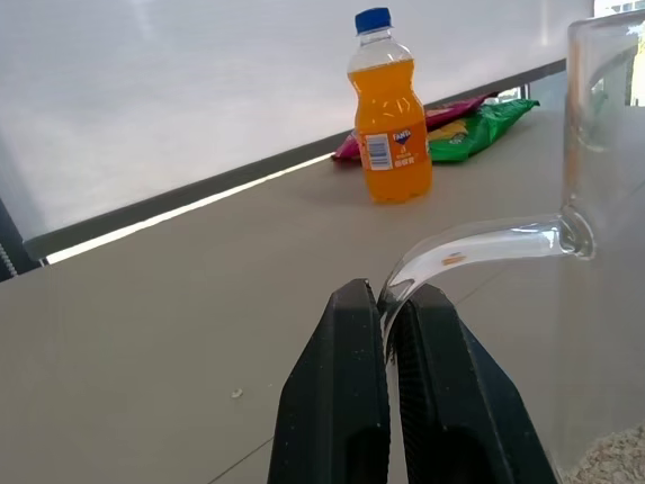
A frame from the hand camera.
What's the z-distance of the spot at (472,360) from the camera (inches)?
~2.6 in.
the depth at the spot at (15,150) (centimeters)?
~57.1 cm.
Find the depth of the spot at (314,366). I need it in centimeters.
~6.8 cm.
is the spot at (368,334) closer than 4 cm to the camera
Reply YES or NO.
NO.
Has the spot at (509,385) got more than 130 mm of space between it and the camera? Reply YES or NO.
NO.
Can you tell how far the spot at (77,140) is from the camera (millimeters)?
~606 mm.
